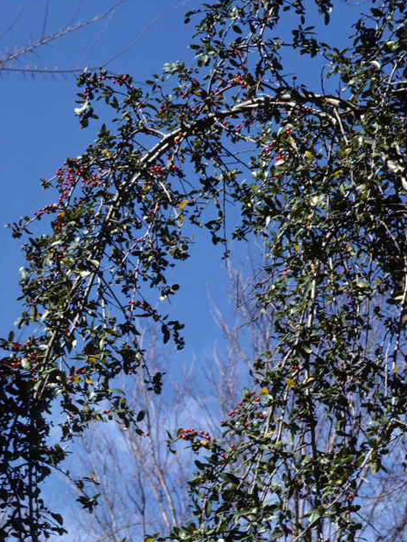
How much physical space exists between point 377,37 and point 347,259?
3.20 feet

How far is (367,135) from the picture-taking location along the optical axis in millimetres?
1974

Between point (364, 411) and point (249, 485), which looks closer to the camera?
point (249, 485)

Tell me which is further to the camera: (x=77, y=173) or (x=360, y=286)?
(x=77, y=173)

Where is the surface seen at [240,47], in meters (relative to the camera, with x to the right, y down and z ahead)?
(0.17, -1.04, 2.38)

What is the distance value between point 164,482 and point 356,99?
6.93 m

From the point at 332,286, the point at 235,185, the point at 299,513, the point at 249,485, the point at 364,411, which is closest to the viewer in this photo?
the point at 249,485

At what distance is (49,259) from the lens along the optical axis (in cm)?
221

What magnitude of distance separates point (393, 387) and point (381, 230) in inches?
26.1

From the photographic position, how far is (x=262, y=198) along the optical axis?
2309 mm

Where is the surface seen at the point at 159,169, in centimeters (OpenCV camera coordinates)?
(-22, -52, 259)

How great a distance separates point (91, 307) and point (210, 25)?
1535 millimetres

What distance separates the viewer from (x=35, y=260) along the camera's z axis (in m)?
2.24

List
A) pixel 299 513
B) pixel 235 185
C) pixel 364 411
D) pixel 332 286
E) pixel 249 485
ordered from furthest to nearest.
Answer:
pixel 364 411, pixel 299 513, pixel 235 185, pixel 332 286, pixel 249 485

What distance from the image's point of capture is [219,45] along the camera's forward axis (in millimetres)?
2433

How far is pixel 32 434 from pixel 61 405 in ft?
0.49

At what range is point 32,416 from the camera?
6.23ft

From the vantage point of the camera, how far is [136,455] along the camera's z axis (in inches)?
327

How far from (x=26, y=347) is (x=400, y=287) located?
155 cm

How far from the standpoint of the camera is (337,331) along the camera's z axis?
2.08 metres

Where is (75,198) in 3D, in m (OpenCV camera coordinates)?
(-0.62, -0.35, 2.47)

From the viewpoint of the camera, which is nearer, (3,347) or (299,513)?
(3,347)

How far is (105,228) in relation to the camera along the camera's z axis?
2252 millimetres
